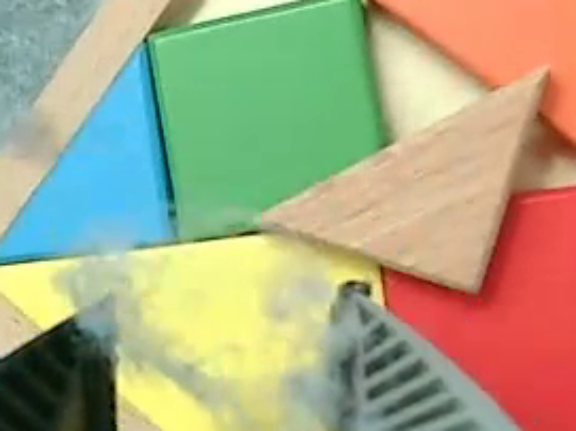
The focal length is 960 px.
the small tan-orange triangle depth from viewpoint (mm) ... 145
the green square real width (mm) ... 35
